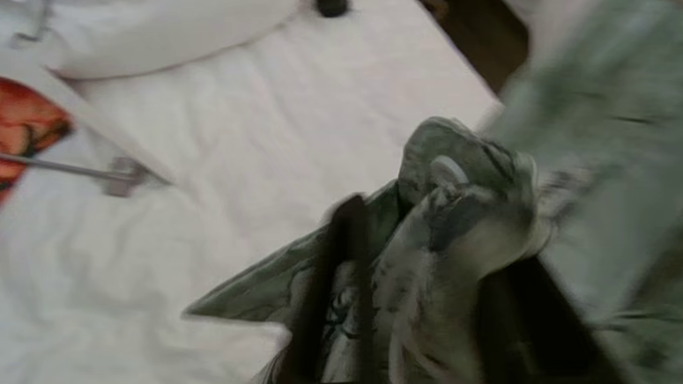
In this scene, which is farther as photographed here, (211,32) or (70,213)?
(211,32)

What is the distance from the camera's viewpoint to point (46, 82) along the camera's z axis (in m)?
0.727

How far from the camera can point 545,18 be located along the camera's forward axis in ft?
4.145

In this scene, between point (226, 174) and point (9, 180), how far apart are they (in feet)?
0.831

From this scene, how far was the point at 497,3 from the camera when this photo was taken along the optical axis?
1686 millimetres

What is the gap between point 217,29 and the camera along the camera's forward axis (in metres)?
0.849

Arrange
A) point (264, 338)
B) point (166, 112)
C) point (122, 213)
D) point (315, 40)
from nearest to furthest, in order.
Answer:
point (264, 338), point (122, 213), point (166, 112), point (315, 40)

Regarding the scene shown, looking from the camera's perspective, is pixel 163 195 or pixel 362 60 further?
pixel 362 60

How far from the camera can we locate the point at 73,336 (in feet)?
1.896

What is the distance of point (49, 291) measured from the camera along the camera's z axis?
2.003 ft

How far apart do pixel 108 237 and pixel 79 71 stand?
9.83 inches

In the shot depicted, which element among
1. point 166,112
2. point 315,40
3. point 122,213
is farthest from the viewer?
point 315,40

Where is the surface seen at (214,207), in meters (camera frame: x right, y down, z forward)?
(-0.153, 0.020, 0.699)

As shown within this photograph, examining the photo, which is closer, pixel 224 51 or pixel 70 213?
pixel 70 213

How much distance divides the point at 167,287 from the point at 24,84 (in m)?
0.339

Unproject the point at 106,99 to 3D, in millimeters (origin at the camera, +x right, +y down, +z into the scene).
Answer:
(-321, -125, 802)

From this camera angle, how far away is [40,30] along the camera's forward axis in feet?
2.465

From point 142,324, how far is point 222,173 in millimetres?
224

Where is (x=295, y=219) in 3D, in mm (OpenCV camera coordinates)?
(-55, 35, 695)

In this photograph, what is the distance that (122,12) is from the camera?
2.519 ft

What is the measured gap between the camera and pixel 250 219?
0.691 metres

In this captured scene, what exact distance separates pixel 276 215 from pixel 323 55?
0.328 meters

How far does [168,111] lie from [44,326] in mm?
337
